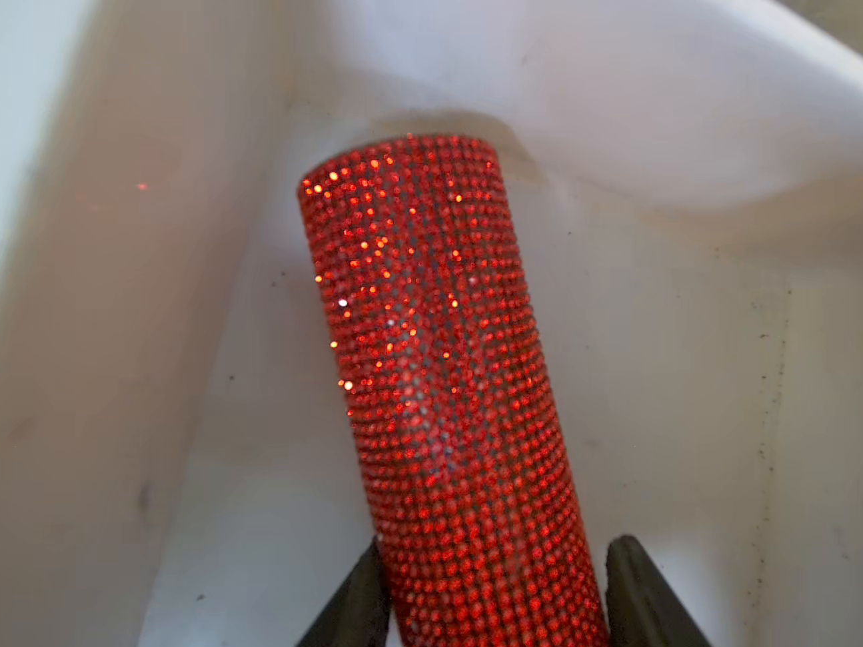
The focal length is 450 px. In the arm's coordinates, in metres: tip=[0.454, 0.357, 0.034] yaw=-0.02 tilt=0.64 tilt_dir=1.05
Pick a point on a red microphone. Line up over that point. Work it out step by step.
Red microphone: at (450, 354)
Going straight down, the gripper lands at: (494, 561)
Error right in the picture ≈ -0.015 m
Error up in the picture ≈ 0.041 m
Picture right, in the arm's axes = (cos(yaw), sin(yaw)) = (cos(-0.02), sin(-0.02)) = (1.000, -0.020)
Picture up, in the arm's axes = (-sin(yaw), cos(yaw)) = (0.020, 1.000)
Move = error right × picture right + error up × picture up = -0.015 × (1.000, -0.020) + 0.041 × (0.020, 1.000) = (-0.014, 0.041) m
Goal = tip + move = (0.454, 0.357) + (-0.014, 0.041) = (0.440, 0.398) m
Distance to move = √((-0.014)² + 0.041²) = 0.043 m
Already lined up (within 0.02 m)? 0.043 ≥ 0.02, so no
